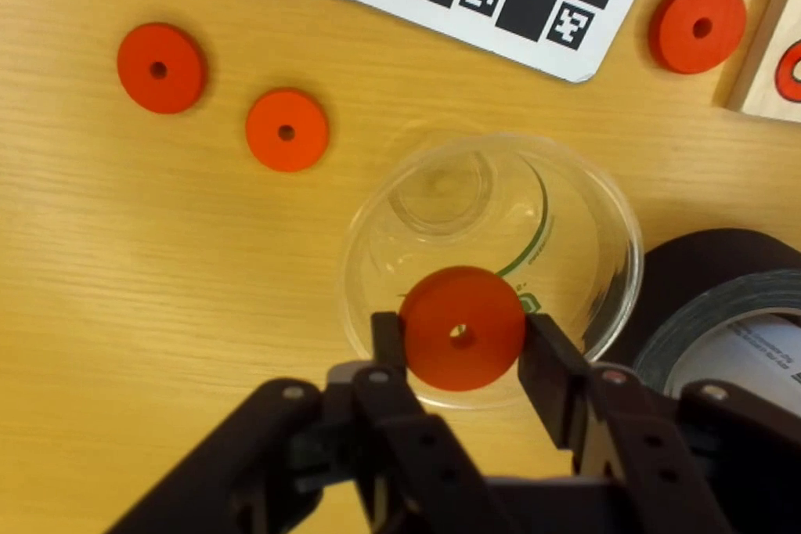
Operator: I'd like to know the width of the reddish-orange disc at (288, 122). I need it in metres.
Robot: 0.036 m.
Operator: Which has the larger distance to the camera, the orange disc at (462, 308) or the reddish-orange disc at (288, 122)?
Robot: The reddish-orange disc.
